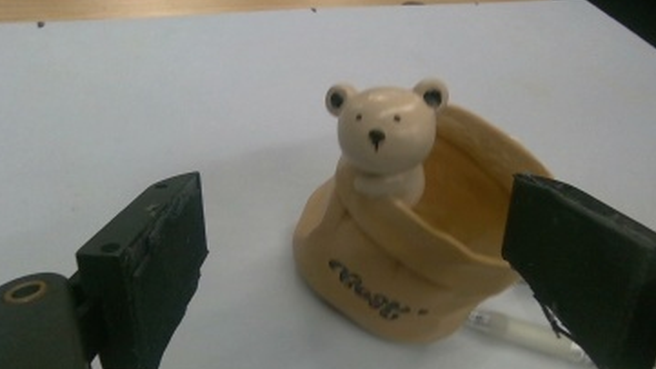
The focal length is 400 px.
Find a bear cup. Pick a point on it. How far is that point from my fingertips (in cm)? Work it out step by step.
Where the fingertips would meet: at (349, 196), depth ~ 11.2 cm
Bear cup: at (402, 262), depth ~ 12.9 cm
Forward = object depth - fingertip depth = 12.9 - 11.2 = 1.7 cm
Right of the fingertips ~ 1.9 cm
Down from the fingertips ~ 2.2 cm
Total distance = sqrt(forward**2 + right**2 + down**2) = sqrt(1.7**2 + 1.9**2 + 2.2**2) = 3.4 cm
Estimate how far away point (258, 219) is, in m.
0.198
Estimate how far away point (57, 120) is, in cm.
20.8
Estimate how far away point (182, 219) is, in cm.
8.3
